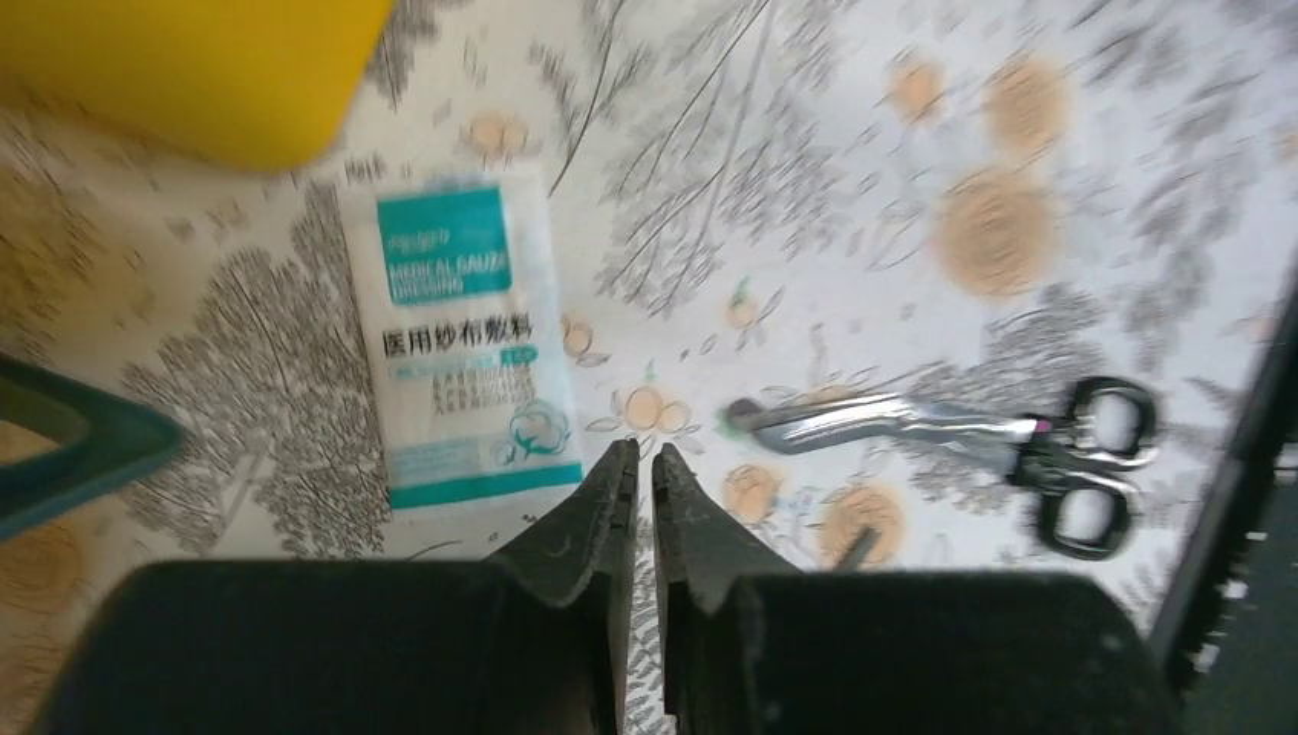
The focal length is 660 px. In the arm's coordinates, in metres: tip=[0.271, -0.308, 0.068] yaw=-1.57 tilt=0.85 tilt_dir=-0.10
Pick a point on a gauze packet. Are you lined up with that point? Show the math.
Gauze packet: pixel (447, 241)
Where the gripper would land if lowered straight down: (625, 430)
Offset right in the image ≈ -0.053 m
Offset up in the image ≈ 0.057 m
Image right, in the arm's axes = (cos(yaw), sin(yaw)) = (cos(-1.57), sin(-1.57)) = (0.001, -1.000)
Image up, in the arm's axes = (-sin(yaw), cos(yaw)) = (1.000, 0.001)
Move = offset right × image right + offset up × image up = -0.053 × (0.001, -1.000) + 0.057 × (1.000, 0.001) = (0.057, 0.053) m
Goal = tip + move = (0.271, -0.308) + (0.057, 0.053) = (0.328, -0.255) m
Length of the move = √(0.057² + 0.053²) = 0.078 m
Lined up (within 0.02 m)? 0.078 ≥ 0.02, so no
